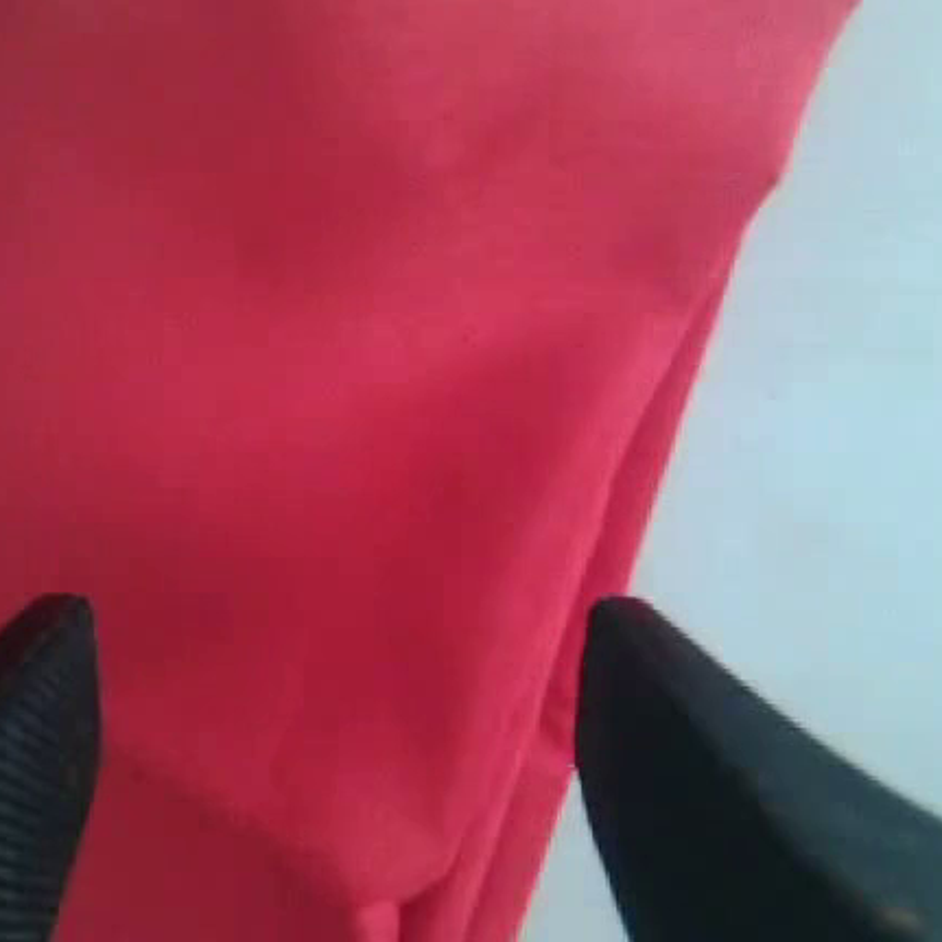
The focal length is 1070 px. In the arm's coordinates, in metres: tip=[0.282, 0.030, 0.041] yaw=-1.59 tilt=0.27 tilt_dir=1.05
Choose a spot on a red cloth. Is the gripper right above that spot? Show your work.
Red cloth: at (230, 265)
Going straight down, the gripper lands at: (412, 527)
Offset right in the image: about -0.030 m
Offset up in the image: about 0.039 m
Image right, in the arm's axes = (cos(yaw), sin(yaw)) = (cos(-1.59), sin(-1.59)) = (-0.019, -1.000)
Image up, in the arm's axes = (-sin(yaw), cos(yaw)) = (1.000, -0.019)
Move = offset right * image right + offset up * image up = -0.030 * (-0.019, -1.000) + 0.039 * (1.000, -0.019) = (0.040, 0.029) m
Target = tip + move = (0.282, 0.030) + (0.040, 0.029) = (0.322, 0.059) m
Distance to move = sqrt(0.040^2 + 0.029^2) = 0.049 m
Lined up (within 0.02 m)? 0.049 >= 0.02, so no
